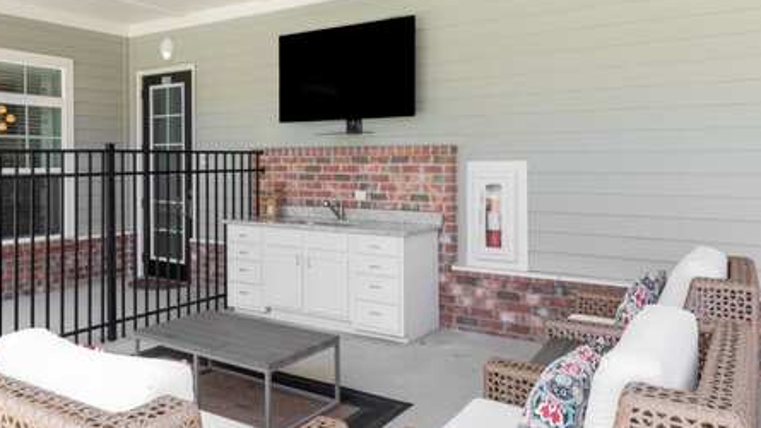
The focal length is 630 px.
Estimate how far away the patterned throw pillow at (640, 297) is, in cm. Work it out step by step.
Edge pixels: (615, 313), (667, 276)
Physical size ~ 28.8 cm
Size in pixels = sqrt((667 - 615)**2 + (313 - 276)**2) = 64 px
Depth = focal length * physical size / size in pixels = 630 * 28.8 / 64 = 283.5 cm
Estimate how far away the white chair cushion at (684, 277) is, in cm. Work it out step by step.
Edge pixels: (657, 301), (726, 255)
Physical size ~ 36.9 cm
Size in pixels = sqrt((726 - 657)**2 + (301 - 255)**2) = 83 px
Depth = focal length * physical size / size in pixels = 630 * 36.9 / 83 = 280.1 cm
